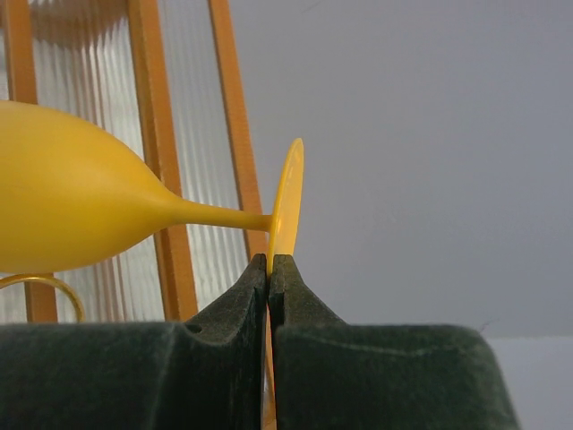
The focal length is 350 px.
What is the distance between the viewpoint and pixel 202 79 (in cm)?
32.0

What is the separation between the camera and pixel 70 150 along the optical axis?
14.2 cm

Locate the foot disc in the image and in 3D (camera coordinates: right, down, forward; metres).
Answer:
(289, 202), at (0.001, -0.007, 0.158)

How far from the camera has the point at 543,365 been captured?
530 millimetres

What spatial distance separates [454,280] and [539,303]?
0.11 m

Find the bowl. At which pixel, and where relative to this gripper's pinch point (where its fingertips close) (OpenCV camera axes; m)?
[63,210], offset (-0.081, -0.020, -0.013)

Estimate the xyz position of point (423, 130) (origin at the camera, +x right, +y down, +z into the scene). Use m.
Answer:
(0.174, -0.111, 0.452)

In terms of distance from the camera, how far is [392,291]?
23.26 inches

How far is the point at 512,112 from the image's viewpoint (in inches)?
15.93

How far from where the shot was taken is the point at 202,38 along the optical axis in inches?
12.92

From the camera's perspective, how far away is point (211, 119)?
1.046 feet

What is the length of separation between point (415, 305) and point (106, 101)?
1.916 feet

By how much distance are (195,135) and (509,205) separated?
0.40m

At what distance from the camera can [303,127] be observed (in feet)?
1.71

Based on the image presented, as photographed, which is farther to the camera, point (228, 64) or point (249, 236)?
point (228, 64)

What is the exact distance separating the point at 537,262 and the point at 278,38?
0.46 metres

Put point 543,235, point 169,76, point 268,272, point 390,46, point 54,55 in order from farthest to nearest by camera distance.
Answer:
point 54,55 > point 543,235 > point 390,46 > point 169,76 > point 268,272

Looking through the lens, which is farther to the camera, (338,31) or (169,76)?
(338,31)

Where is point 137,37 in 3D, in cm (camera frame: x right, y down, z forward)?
(-11.3, -13.5, 26.2)
